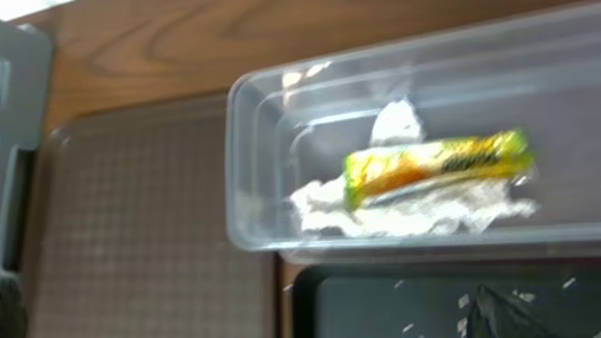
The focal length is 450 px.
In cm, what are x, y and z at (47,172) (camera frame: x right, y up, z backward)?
(-30.2, -0.4, -50.4)

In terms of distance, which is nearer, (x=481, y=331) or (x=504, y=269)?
(x=481, y=331)

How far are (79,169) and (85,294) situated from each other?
5.53 inches

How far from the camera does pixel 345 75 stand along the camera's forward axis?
354 millimetres

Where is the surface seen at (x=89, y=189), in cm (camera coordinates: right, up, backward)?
(-23.8, -2.3, -48.1)

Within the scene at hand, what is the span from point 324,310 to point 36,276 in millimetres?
329

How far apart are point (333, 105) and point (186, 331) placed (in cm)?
24.4

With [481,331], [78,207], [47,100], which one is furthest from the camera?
[47,100]

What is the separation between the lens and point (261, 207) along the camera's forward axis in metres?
0.350

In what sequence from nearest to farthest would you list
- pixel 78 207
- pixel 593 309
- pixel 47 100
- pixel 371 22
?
pixel 593 309, pixel 371 22, pixel 78 207, pixel 47 100

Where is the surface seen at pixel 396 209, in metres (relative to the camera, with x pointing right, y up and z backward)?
(0.072, -0.031, -0.358)

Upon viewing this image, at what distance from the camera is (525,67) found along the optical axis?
366 millimetres

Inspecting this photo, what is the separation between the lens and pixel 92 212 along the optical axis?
1.547 ft

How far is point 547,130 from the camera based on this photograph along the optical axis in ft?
1.189

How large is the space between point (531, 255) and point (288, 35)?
0.936 feet

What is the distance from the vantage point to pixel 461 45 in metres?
0.336

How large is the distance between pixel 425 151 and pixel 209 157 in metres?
0.205

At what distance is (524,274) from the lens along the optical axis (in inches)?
13.57

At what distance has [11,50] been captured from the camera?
49.7cm

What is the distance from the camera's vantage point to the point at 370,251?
0.379 metres

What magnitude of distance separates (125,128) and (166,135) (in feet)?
0.188

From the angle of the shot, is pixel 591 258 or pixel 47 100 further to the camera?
pixel 47 100
